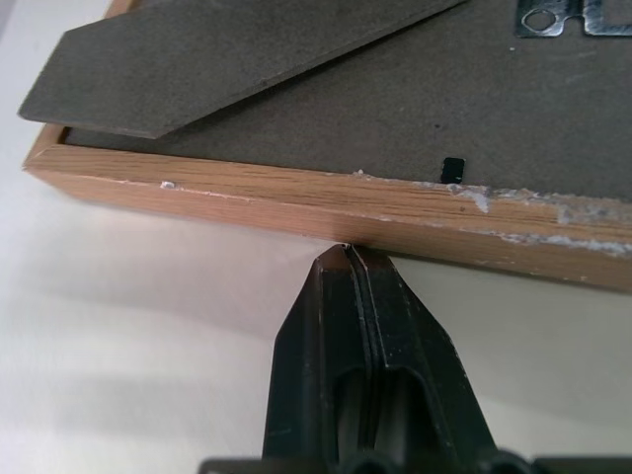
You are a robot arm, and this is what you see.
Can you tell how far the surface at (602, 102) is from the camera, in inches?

Its depth is about 3.1 in.

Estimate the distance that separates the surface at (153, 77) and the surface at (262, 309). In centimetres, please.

About 6.5 cm, straight-line.

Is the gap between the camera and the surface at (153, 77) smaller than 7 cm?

No.

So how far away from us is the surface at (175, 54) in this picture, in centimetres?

10.0 cm from the camera.

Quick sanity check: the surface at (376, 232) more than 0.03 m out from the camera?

Yes.

